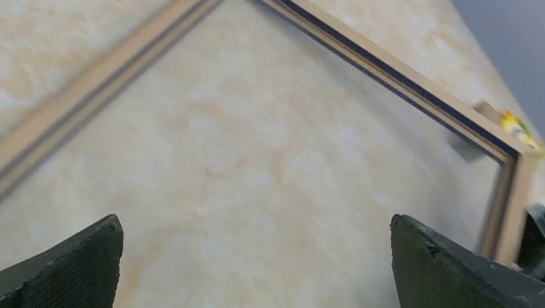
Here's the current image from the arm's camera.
**Question:** What distance is the wooden rails at (121, 54) from the camera at (mm)?
**Answer:** About 351 millimeters

**Question:** What distance is the spot at (198, 91) from the camera at (mm)?
**Answer:** About 373 millimeters

**Question:** What distance is the spot at (151, 36) from the camera at (mm)?
**Answer:** About 372 millimeters

**Question:** What distance is the spot at (399, 236) from the camera at (mm)?
**Answer:** About 138 millimeters

**Question:** What distance is the spot at (3, 260) from the camera at (mm)?
**Answer:** About 260 millimeters

**Question:** What distance is the spot at (208, 93) from the camera at (mm)?
**Answer:** About 377 millimeters

